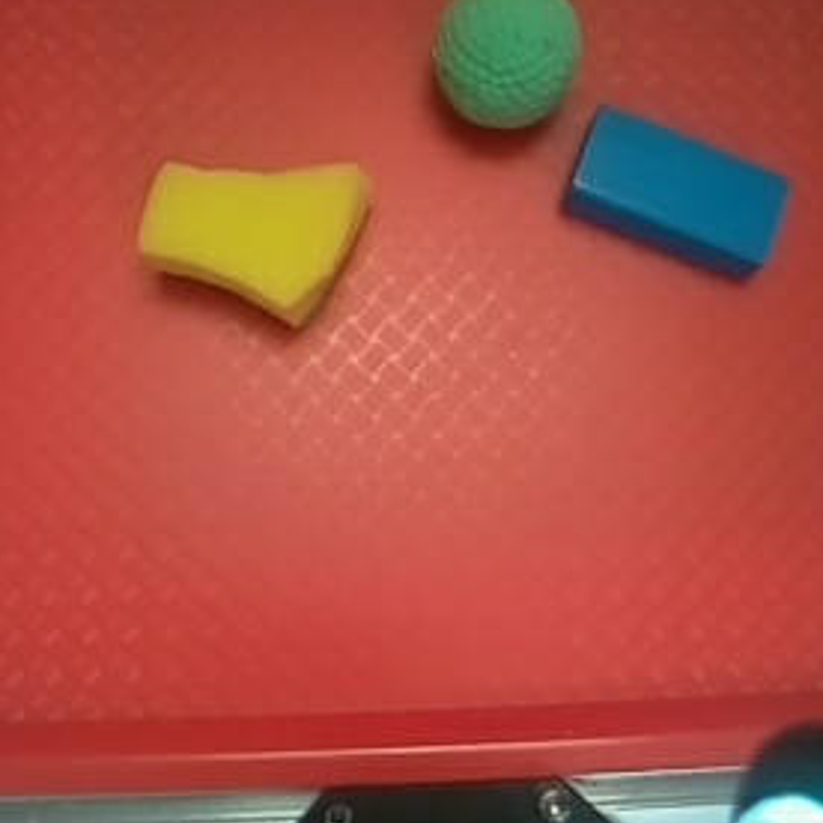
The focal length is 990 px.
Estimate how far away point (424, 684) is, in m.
0.291
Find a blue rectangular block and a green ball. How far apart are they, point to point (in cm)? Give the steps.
Blue rectangular block: at (675, 192), depth ≈ 28.5 cm
Green ball: at (511, 46), depth ≈ 26.6 cm
Gap across the image ≈ 6.1 cm
Depth gap = 28.5 - 26.6 = 1.9 cm
Straight-line distance = √(gap across the image² + depth gap²) = √(6.1² + 1.9²) = 6.4 cm
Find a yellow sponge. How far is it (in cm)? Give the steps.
Location: (254, 234)
Opposite edges: (155, 175), (348, 256)
Size in pixels = √((348 - 155)² + (256 - 175)²) = 209 px
Real size ≈ 5.7 cm
Distance from the camera = focal length · real size / size in pixels = 990 · 5.7 / 209 = 27.0 cm
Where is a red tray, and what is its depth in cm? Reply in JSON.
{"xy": [344, 544], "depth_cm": 29.4}
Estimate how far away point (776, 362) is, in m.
0.298
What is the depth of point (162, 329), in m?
0.297
